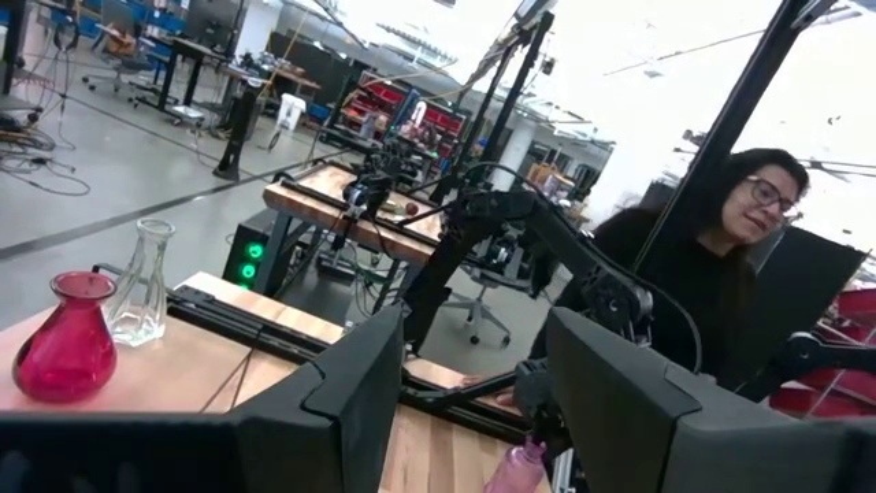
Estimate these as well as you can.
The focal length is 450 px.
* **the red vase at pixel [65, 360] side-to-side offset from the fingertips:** Left: 31.9cm.
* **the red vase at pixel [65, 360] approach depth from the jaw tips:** 20.9cm.
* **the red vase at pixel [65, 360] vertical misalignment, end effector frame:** Down: 15.2cm.
